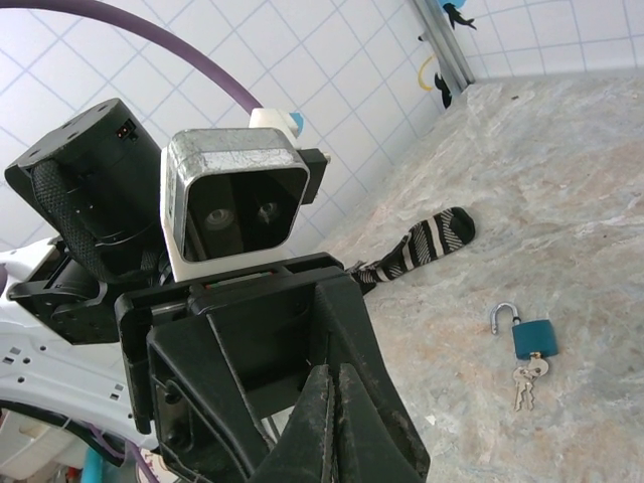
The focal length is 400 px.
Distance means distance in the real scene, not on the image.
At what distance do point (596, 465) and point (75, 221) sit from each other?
1.323 ft

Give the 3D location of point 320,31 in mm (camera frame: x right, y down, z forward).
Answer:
(-10, -386, 718)

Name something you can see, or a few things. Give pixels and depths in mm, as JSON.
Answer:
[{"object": "black-and-white striped sock", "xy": [422, 248], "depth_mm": 585}, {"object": "blue padlock", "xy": [531, 338], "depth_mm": 391}]

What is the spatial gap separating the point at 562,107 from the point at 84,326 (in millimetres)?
681

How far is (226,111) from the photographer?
68.9cm

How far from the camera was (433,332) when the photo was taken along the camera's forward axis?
486 mm

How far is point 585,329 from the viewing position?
379mm

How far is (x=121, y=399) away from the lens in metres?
0.411

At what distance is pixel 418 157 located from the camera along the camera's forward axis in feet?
2.508

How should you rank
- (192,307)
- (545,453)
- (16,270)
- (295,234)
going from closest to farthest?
(192,307) < (16,270) < (545,453) < (295,234)

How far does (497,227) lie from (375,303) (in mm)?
199

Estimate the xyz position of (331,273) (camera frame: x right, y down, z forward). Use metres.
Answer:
(0.003, 0.014, 0.179)

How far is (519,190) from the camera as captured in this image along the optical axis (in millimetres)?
547

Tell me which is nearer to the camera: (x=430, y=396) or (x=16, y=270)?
(x=16, y=270)

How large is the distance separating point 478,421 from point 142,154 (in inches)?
14.95

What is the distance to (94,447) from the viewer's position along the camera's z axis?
26.22 inches

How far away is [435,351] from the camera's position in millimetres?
467

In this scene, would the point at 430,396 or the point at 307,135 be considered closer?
the point at 430,396
